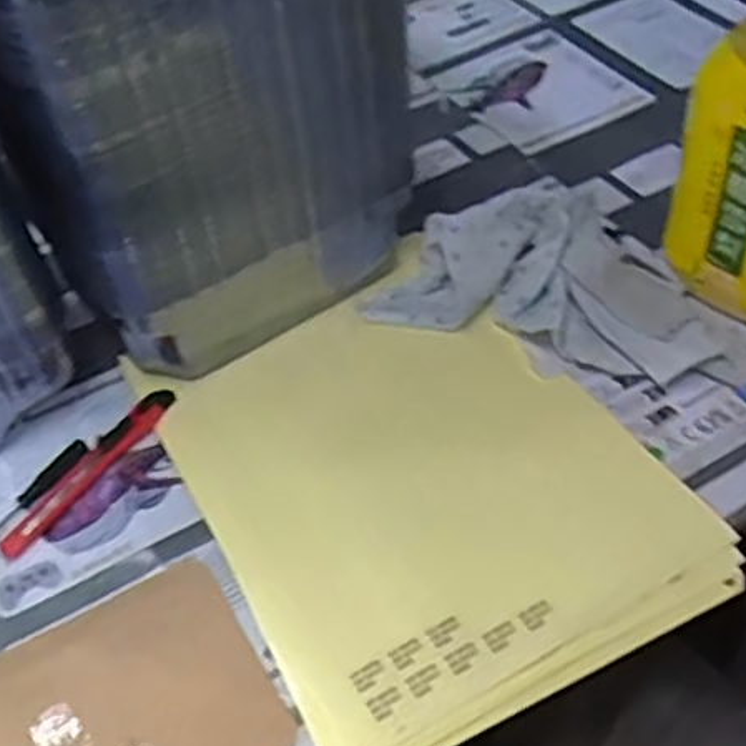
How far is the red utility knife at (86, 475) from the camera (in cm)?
51.3
